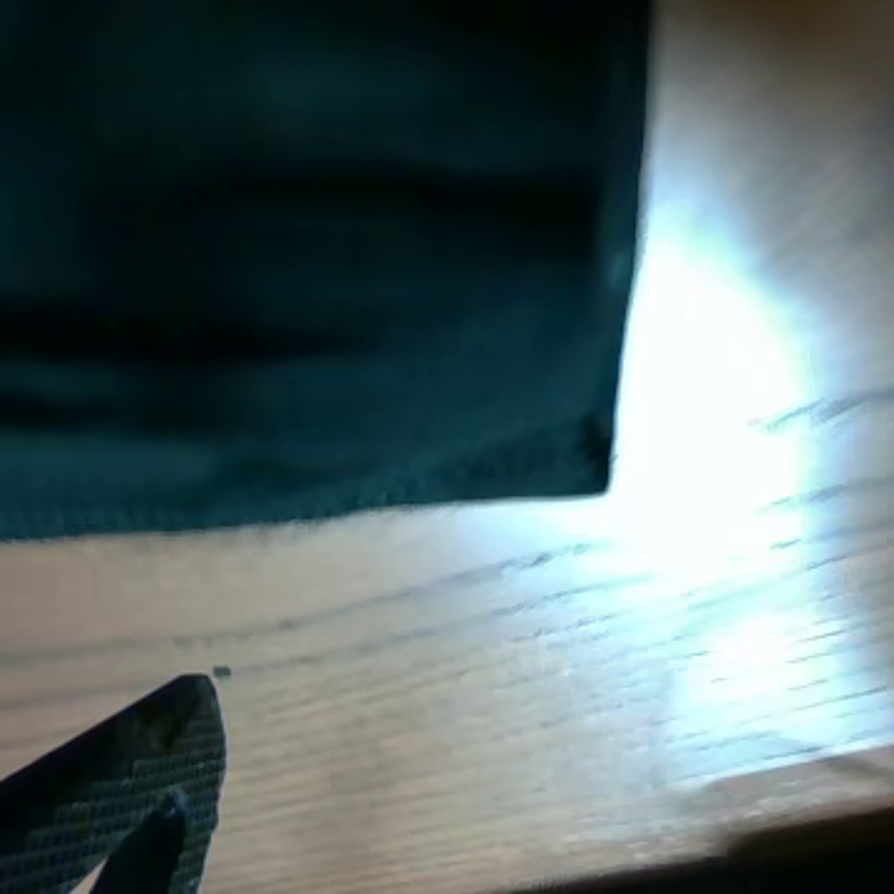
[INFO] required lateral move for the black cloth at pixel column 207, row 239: left
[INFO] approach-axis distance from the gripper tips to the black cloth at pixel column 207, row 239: 4 centimetres
